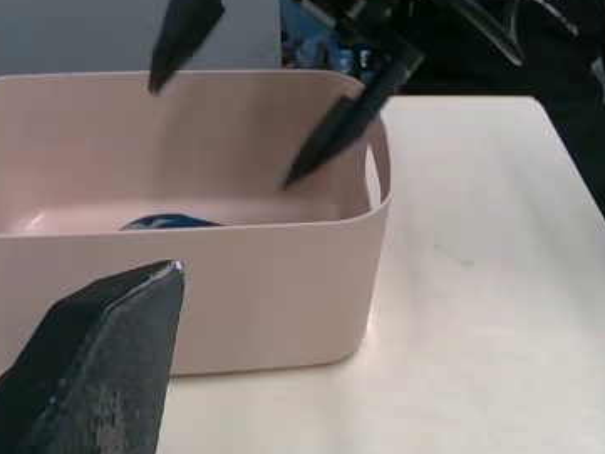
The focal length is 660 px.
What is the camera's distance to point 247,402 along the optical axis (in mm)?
317

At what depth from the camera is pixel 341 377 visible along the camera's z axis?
1.070 feet

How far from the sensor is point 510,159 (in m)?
0.49

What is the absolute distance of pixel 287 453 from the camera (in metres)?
0.29

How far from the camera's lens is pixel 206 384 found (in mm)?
327

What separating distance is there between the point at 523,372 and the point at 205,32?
0.22m

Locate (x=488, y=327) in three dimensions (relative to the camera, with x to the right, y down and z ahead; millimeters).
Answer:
(100, 54, 350)

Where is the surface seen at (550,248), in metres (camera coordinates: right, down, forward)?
(0.155, 0.014, 0.403)

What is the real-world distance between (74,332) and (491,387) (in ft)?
0.92

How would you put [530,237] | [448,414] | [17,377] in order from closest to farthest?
[17,377]
[448,414]
[530,237]

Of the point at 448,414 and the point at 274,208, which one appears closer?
the point at 448,414

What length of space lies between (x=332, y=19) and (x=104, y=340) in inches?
8.60

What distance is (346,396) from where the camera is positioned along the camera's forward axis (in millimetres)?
318

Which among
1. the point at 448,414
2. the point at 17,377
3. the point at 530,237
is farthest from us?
the point at 530,237

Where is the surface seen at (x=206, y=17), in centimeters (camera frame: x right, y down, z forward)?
(-4.0, -8.7, 27.7)

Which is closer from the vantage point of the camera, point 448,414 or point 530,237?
point 448,414

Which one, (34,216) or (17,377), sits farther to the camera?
(34,216)

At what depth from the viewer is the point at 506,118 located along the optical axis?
1.801 feet

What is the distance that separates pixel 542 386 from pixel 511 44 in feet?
0.56

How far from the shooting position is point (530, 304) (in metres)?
0.36

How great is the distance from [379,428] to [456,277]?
0.12 m

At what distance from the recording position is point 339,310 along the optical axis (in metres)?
0.30
